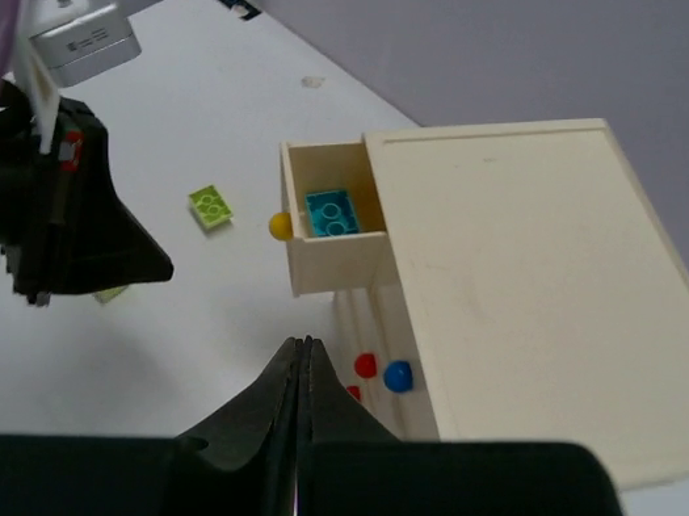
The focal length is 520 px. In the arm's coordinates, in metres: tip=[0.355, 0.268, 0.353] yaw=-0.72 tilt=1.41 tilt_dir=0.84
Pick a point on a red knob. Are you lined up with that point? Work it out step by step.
Red knob: pixel (365, 364)
Where the gripper would land if lowered straight down: (297, 438)
Error right in the image ≈ 0.048 m
Error up in the image ≈ 0.082 m
Image right, in the arm's axes = (cos(yaw), sin(yaw)) = (cos(-0.72), sin(-0.72)) = (0.752, -0.659)
Image up, in the arm's axes = (-sin(yaw), cos(yaw)) = (0.659, 0.752)
Move = error right · image right + error up · image up = 0.048 · (0.752, -0.659) + 0.082 · (0.659, 0.752) = (0.090, 0.030) m
Goal = tip + move = (0.355, 0.268) + (0.090, 0.030) = (0.445, 0.298) m
Length of the move = √(0.090² + 0.030²) = 0.095 m
Lined up (within 0.02 m)? 0.095 ≥ 0.02, so no
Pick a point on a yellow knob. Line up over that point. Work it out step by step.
Yellow knob: pixel (280, 223)
Where the gripper would land if lowered straight down: (297, 438)
Error right in the image ≈ -0.015 m
Error up in the image ≈ 0.143 m
Image right, in the arm's axes = (cos(yaw), sin(yaw)) = (cos(-0.72), sin(-0.72)) = (0.752, -0.659)
Image up, in the arm's axes = (-sin(yaw), cos(yaw)) = (0.659, 0.752)
Move = error right · image right + error up · image up = -0.015 · (0.752, -0.659) + 0.143 · (0.659, 0.752) = (0.083, 0.117) m
Goal = tip + move = (0.355, 0.268) + (0.083, 0.117) = (0.438, 0.385) m
Length of the move = √(0.083² + 0.117²) = 0.143 m
Lined up before moving (within 0.02 m)? 0.143 ≥ 0.02, so no
